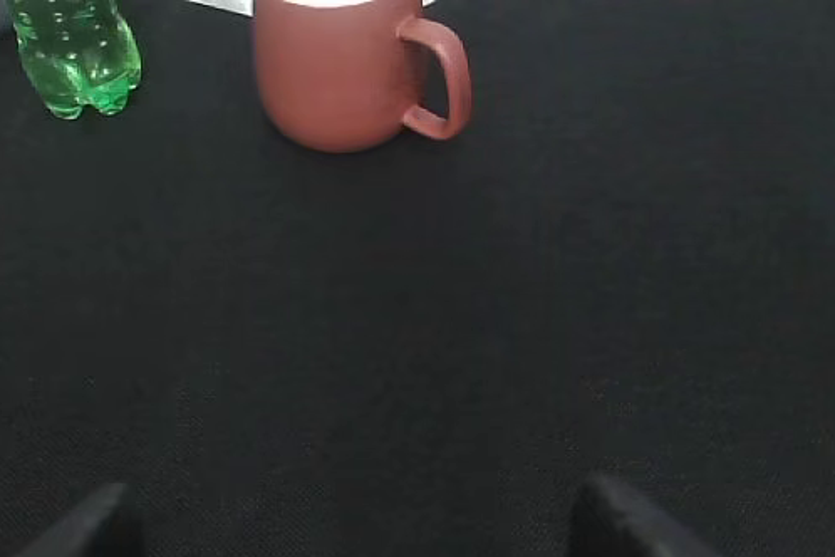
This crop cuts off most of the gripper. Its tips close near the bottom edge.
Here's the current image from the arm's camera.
Prompt: What is the distance that the fingertips are from the reddish-brown cup @ (339, 67)? I need it in cm. Answer in JSON.
Response: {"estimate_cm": 22.1}

